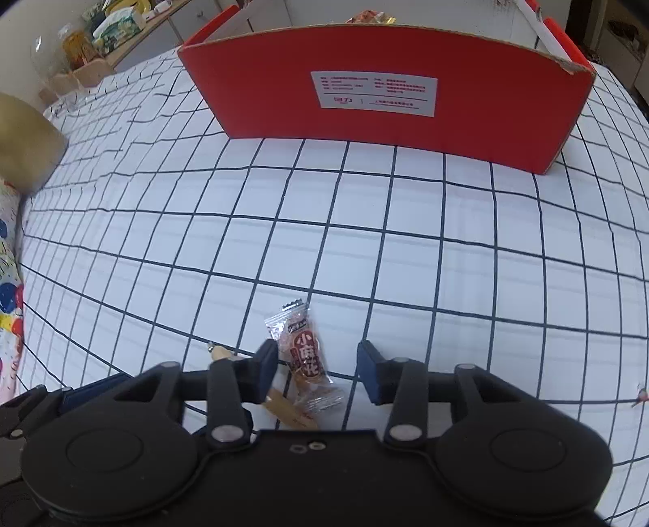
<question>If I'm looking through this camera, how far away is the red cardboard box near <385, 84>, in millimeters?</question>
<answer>Roughly 155 millimeters.</answer>
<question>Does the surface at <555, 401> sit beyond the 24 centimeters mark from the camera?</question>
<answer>No.</answer>
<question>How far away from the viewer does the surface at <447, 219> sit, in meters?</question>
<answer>Roughly 0.183 meters.</answer>
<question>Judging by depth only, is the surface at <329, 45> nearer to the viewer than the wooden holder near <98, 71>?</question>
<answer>Yes.</answer>
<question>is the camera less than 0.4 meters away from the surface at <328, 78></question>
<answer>Yes.</answer>
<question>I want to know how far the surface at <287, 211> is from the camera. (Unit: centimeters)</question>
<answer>Roughly 20.9 centimeters.</answer>
